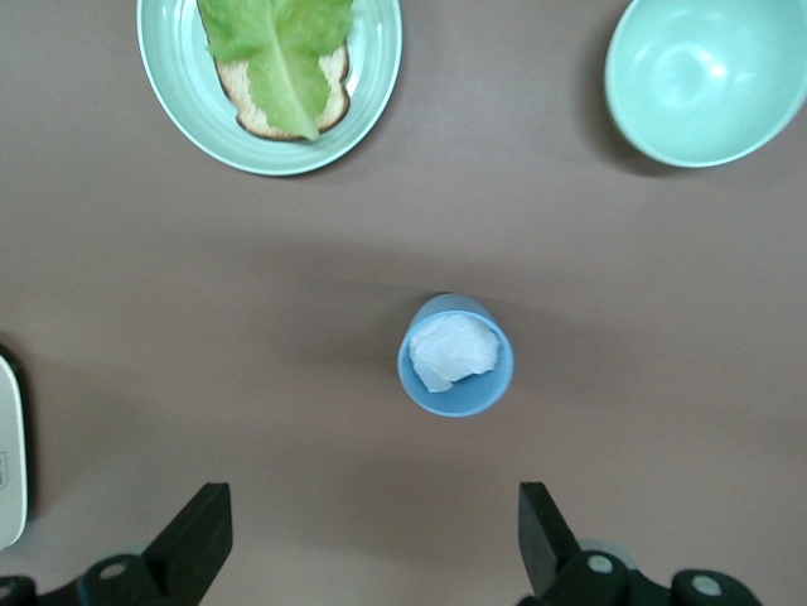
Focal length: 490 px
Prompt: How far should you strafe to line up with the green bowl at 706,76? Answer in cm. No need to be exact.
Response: Right 23 cm.

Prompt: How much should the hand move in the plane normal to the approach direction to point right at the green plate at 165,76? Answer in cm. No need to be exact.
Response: Left 18 cm / up 22 cm.

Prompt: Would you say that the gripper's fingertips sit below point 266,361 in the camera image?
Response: Yes.

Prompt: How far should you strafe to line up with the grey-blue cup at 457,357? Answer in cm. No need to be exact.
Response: Right 5 cm.

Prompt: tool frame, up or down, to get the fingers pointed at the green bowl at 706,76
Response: Up.

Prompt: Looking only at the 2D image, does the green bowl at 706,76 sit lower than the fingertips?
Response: No.

